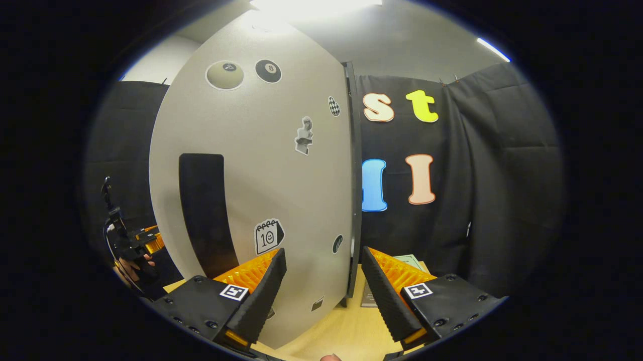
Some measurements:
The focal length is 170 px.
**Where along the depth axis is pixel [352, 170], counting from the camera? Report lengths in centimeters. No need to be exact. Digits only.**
36

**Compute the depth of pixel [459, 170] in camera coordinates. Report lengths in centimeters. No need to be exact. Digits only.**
64

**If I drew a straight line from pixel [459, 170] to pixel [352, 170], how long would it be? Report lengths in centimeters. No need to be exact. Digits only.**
74

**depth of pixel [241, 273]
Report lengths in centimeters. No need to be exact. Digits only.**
9

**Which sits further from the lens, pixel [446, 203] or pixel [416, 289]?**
pixel [446, 203]

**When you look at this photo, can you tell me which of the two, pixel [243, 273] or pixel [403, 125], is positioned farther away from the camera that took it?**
pixel [403, 125]

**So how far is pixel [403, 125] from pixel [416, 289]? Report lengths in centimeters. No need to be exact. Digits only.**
94

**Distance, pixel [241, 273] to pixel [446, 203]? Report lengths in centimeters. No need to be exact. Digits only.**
96

